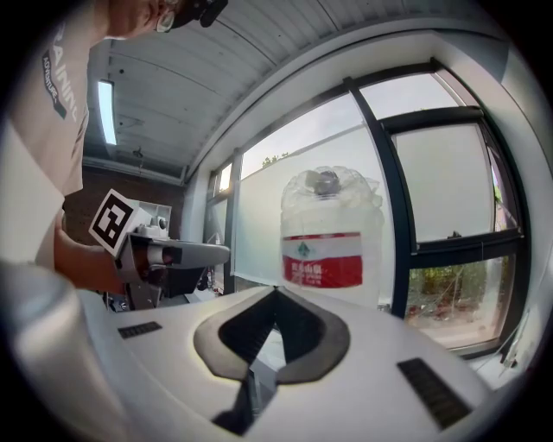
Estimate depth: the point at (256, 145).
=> 65 inches
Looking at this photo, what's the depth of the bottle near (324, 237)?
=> 9 inches
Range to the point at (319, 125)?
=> 41 inches
